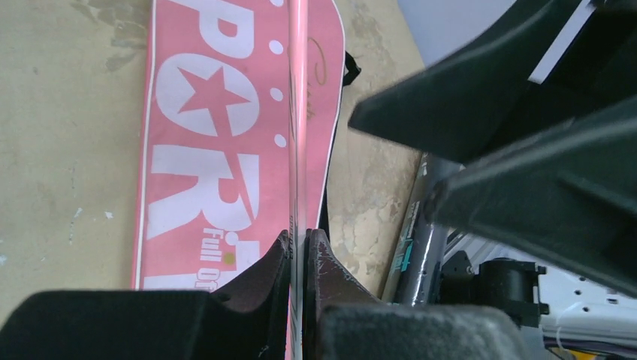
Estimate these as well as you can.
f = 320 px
* **depth to pixel (191, 196):** 294 millimeters
* **camera range to pixel (224, 176):** 316 millimeters
* **pixel (209, 262) depth:** 287 millimeters
* **pixel (336, 103) ↔ pixel (457, 18) distance:** 391 millimeters
* **pixel (191, 196) / pixel (404, 173) distance:** 358 millimeters
